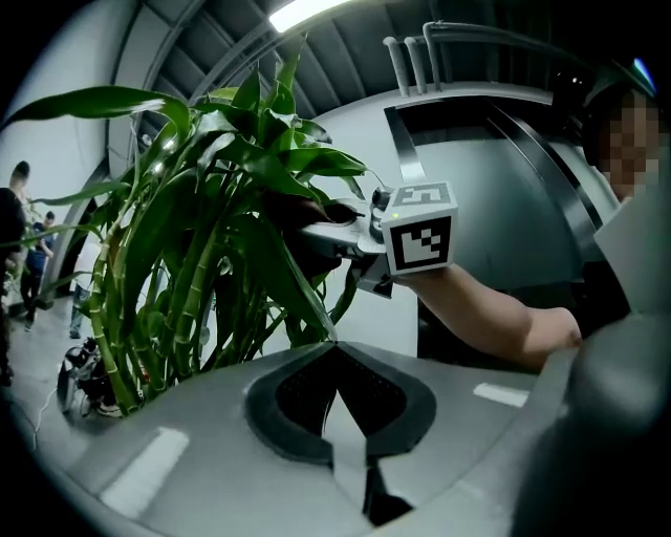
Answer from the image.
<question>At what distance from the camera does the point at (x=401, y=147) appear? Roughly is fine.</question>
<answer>Approximately 58 centimeters.</answer>
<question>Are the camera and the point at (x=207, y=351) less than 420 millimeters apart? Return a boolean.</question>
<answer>False</answer>
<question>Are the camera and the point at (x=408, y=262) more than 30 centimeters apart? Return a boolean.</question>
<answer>False</answer>
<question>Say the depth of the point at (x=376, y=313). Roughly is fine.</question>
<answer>Approximately 44 centimeters.</answer>
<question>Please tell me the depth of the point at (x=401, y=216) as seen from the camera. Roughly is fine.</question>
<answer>Approximately 13 centimeters.</answer>
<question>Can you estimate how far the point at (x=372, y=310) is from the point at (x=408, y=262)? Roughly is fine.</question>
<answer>Approximately 33 centimeters.</answer>
